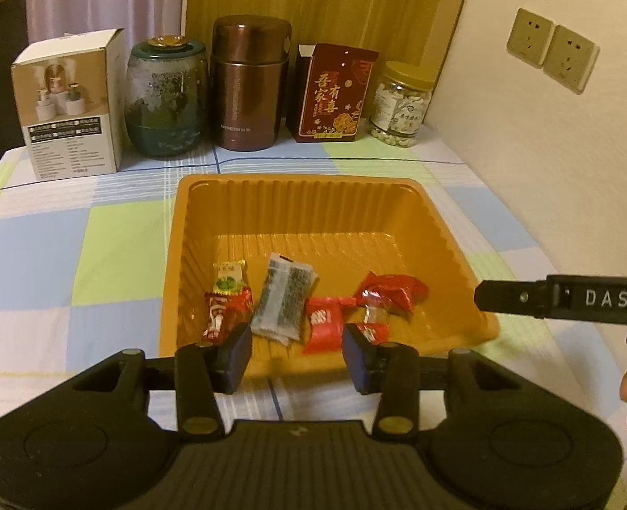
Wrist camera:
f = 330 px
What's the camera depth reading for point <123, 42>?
34.0cm.

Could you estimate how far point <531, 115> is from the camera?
43.6cm.

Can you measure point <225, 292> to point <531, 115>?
53.8cm.

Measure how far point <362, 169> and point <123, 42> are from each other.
41.1cm.

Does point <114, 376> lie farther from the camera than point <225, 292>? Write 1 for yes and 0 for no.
0

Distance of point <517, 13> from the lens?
37.8cm.

